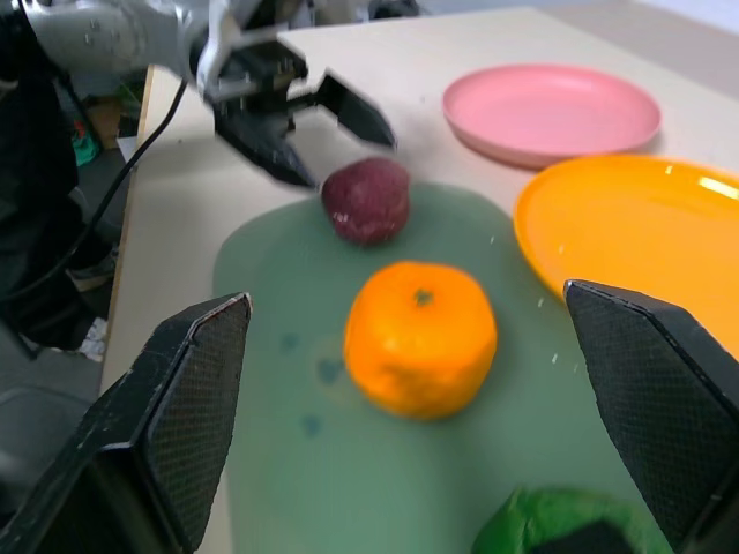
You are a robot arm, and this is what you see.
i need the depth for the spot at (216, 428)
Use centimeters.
7.7 centimeters
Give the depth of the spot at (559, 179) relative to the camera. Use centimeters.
35.5 centimeters
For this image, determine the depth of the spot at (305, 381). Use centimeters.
24.0 centimeters
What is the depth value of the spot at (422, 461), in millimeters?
206 millimeters
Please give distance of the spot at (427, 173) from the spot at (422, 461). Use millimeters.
248 millimeters
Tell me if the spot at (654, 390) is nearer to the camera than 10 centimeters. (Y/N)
Y
